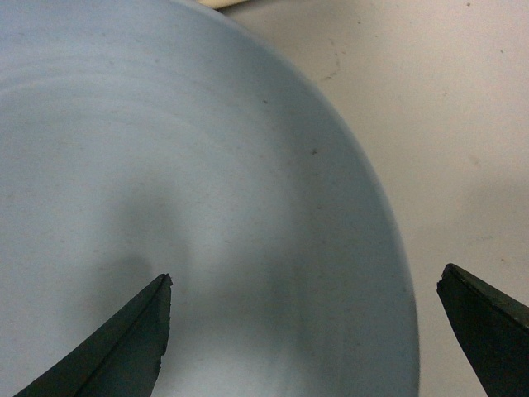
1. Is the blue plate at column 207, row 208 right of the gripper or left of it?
left
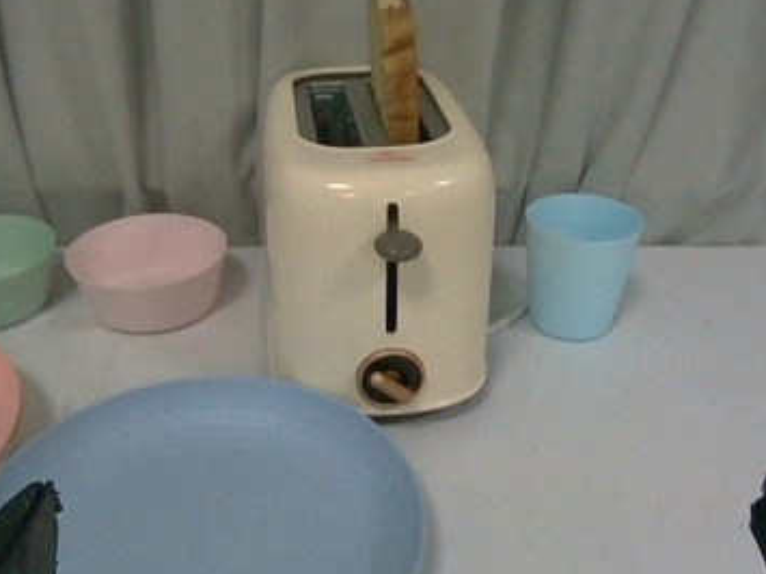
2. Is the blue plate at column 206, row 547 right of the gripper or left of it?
left
